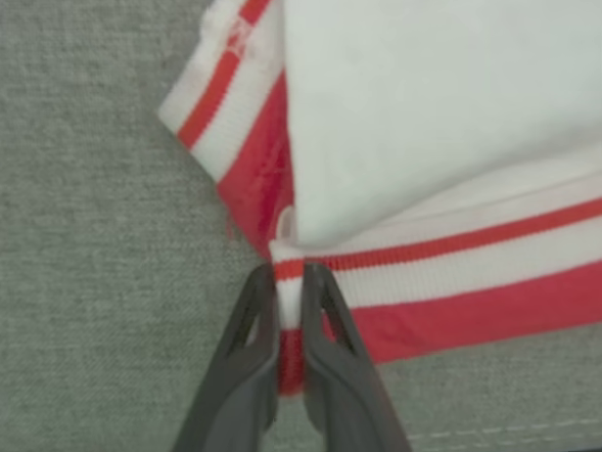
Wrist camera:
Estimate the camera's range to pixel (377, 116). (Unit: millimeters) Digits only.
97
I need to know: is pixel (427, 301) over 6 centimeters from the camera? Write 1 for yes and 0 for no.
1
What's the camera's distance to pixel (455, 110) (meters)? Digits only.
0.099
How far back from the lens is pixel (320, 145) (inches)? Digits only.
3.8
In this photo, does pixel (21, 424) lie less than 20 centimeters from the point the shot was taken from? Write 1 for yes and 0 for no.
1
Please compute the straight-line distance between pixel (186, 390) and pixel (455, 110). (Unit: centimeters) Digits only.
8.0
